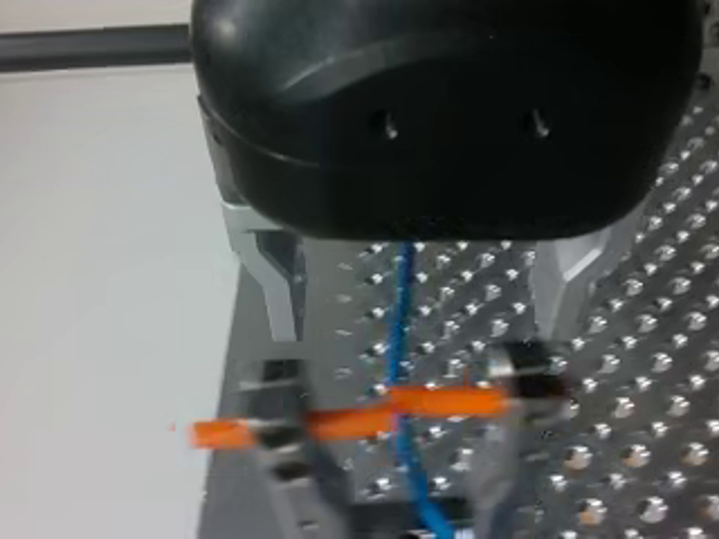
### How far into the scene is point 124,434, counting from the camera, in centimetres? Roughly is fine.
approx. 27 centimetres

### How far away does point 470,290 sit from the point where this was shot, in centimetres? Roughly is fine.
approx. 30 centimetres

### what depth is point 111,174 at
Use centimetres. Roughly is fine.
approx. 40 centimetres

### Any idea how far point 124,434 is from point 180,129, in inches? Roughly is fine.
approx. 9 inches

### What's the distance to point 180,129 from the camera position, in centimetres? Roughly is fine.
approx. 43 centimetres

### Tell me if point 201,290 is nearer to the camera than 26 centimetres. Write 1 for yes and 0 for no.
0

